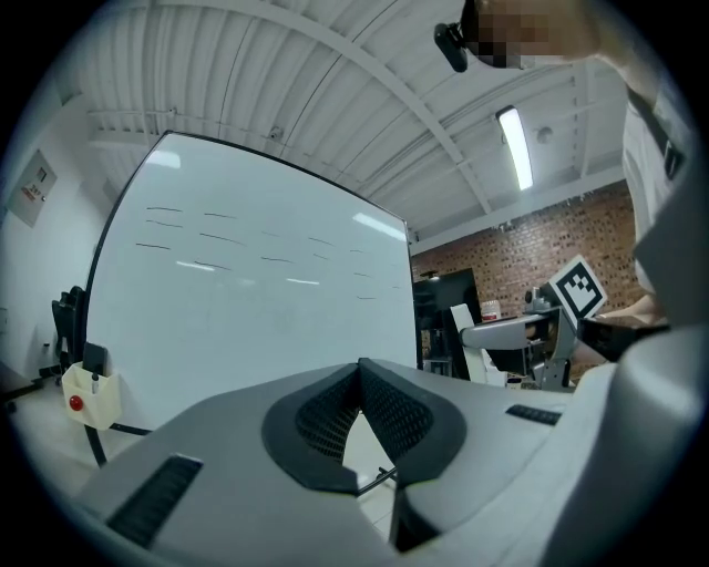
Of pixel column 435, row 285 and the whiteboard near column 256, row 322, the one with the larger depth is pixel column 435, row 285.
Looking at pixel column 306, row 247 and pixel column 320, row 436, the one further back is pixel column 306, row 247.
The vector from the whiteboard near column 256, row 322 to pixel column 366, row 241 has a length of 52.1 cm.
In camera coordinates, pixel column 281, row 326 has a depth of 43.1 cm.
